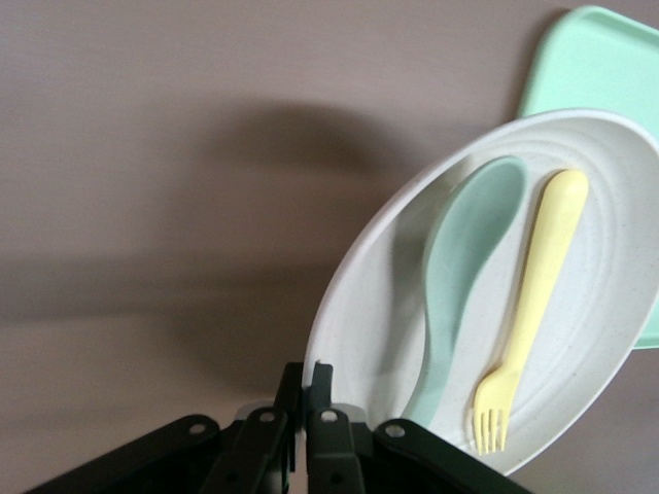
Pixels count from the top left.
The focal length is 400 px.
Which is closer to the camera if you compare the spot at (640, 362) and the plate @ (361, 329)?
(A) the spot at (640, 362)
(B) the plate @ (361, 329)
B
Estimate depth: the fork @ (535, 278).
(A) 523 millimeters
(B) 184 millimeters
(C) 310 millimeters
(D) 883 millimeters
B
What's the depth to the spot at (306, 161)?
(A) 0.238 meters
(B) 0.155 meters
A
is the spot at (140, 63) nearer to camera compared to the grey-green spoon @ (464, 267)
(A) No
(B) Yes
A
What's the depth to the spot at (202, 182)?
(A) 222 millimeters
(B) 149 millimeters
A
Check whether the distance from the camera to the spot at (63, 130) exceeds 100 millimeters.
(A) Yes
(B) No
A
